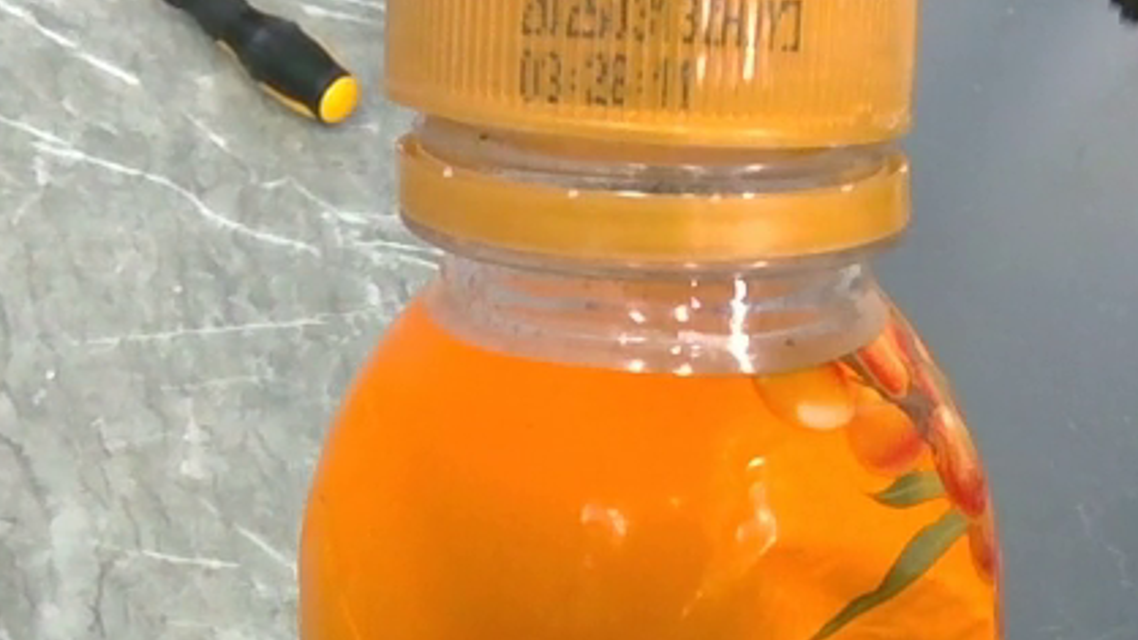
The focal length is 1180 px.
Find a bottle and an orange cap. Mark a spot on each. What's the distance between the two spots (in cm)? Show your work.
Bottle: at (652, 559), depth ≈ 8.1 cm
Orange cap: at (578, 31), depth ≈ 7.3 cm
Offset in the image plane ≈ 3.4 cm
Depth offset = 8.1 - 7.3 = 0.8 cm
Straight-line distance = √(offset in the image plane² + depth offset²) = √(3.4² + 0.8²) = 3.5 cm
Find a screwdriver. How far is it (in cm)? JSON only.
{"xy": [298, 72], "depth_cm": 47.6}
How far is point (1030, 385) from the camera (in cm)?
56.8
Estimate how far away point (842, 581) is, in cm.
8.7
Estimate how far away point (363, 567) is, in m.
0.09
